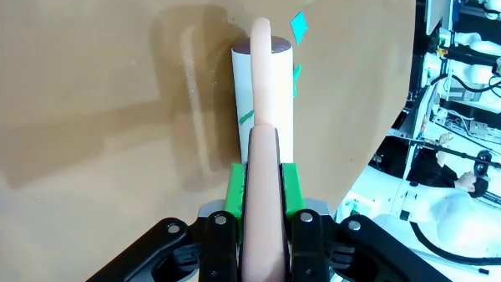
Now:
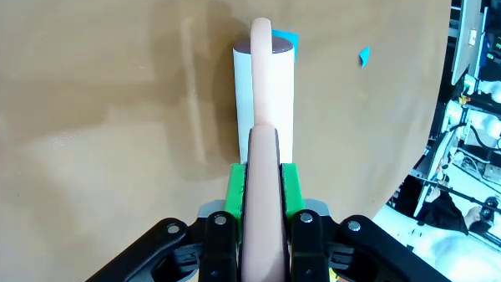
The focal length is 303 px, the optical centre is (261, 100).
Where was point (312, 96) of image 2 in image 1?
out of view
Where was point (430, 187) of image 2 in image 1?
[416, 146]
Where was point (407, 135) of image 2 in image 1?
[384, 75]
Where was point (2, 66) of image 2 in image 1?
out of view
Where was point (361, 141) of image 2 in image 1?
[318, 68]
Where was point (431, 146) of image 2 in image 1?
[410, 107]
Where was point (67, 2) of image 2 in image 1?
out of view
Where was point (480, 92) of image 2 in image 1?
[457, 44]
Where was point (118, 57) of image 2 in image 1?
out of view
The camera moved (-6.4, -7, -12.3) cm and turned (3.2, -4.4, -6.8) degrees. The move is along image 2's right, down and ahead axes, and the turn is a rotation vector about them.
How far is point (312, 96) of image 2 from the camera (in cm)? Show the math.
Match in image 1: out of view, so can't triangulate
Estimated depth ≈ 30.9 cm
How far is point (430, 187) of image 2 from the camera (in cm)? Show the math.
Match in image 1: (416, 146)
Lens distortion: too large to triangulate
Estimated depth ≈ 192.2 cm
